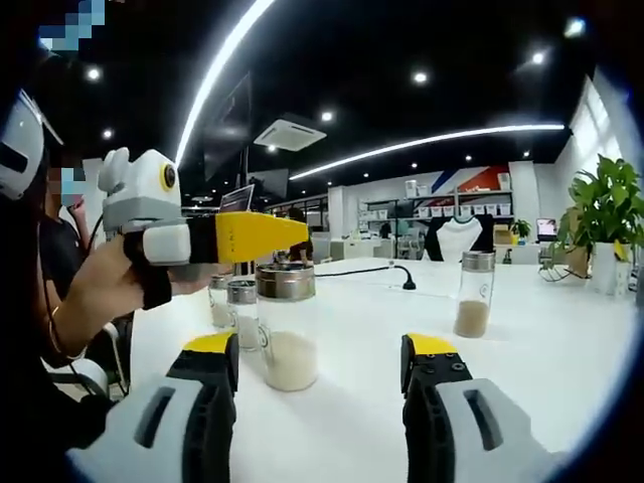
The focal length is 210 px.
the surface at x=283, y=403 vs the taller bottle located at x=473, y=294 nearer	surface at x=283, y=403
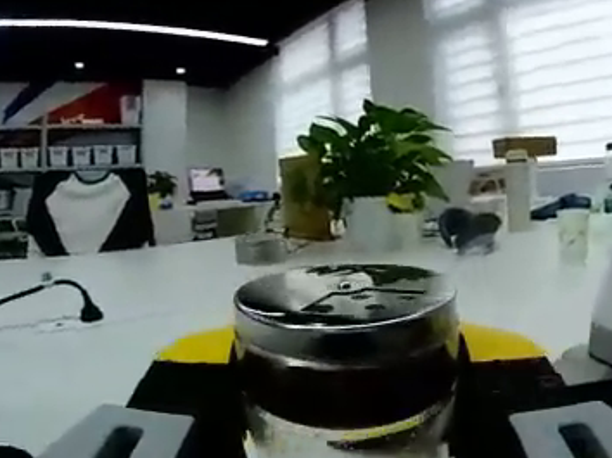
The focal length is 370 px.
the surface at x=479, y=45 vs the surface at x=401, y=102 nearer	surface at x=479, y=45
